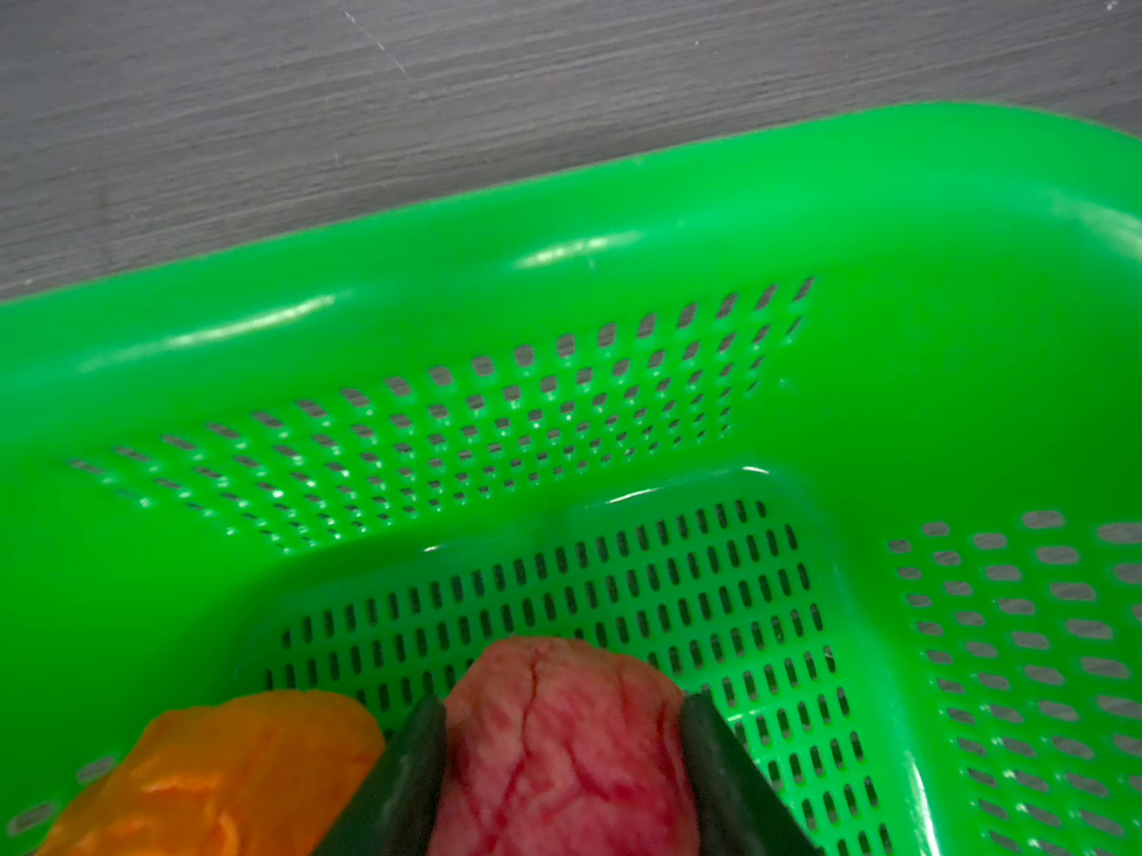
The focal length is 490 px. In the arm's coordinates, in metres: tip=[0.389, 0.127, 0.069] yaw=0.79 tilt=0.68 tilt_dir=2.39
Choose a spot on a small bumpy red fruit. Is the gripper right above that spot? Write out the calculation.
Small bumpy red fruit: pixel (562, 777)
Where the gripper would land: (575, 716)
Gap right in the picture ≈ -0.001 m
Gap up in the picture ≈ -0.004 m
Picture right, in the arm's axes = (cos(yaw), sin(yaw)) = (cos(0.79), sin(0.79)) = (0.704, 0.710)
Picture up, in the arm's axes = (-sin(yaw), cos(yaw)) = (-0.710, 0.704)
Move = gap right × picture right + gap up × picture up = -0.001 × (0.704, 0.710) + (-0.004) × (-0.710, 0.704) = (0.002, -0.004) m
New position = tip + move = (0.389, 0.127) + (0.002, -0.004) = (0.391, 0.123) m
Length of the move = √(0.002² + (-0.004)²) = 0.004 m
Lined up (within 0.02 m)? 0.004 < 0.02, so yes
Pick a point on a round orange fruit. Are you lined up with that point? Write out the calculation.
Round orange fruit: pixel (222, 777)
Where the gripper would land: (575, 716)
Gap right in the picture ≈ -0.065 m
Gap up in the picture ≈ -0.010 m
Picture right, in the arm's axes = (cos(yaw), sin(yaw)) = (cos(0.79), sin(0.79)) = (0.704, 0.710)
Picture up, in the arm's axes = (-sin(yaw), cos(yaw)) = (-0.710, 0.704)
Move = gap right × picture right + gap up × picture up = -0.065 × (0.704, 0.710) + (-0.010) × (-0.710, 0.704) = (-0.039, -0.053) m
New position = tip + move = (0.389, 0.127) + (-0.039, -0.053) = (0.350, 0.074) m
Length of the move = √((-0.039)² + (-0.053)²) = 0.066 m
Lined up (within 0.02 m)? 0.066 ≥ 0.02, so no
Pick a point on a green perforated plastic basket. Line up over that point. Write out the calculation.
Green perforated plastic basket: pixel (575, 226)
Where the gripper would land: (575, 716)
Gap right in the picture ≈ 0.000 m
Gap up in the picture ≈ 0.072 m
Picture right, in the arm's axes = (cos(yaw), sin(yaw)) = (cos(0.79), sin(0.79)) = (0.704, 0.710)
Picture up, in the arm's axes = (-sin(yaw), cos(yaw)) = (-0.710, 0.704)
Move = gap right × picture right + gap up × picture up = 0.000 × (0.704, 0.710) + 0.072 × (-0.710, 0.704) = (-0.051, 0.051) m
New position = tip + move = (0.389, 0.127) + (-0.051, 0.051) = (0.338, 0.178) m
Length of the move = √((-0.051)² + 0.051²) = 0.072 m
Lined up to begin with (within 0.02 m)? 0.072 ≥ 0.02, so no
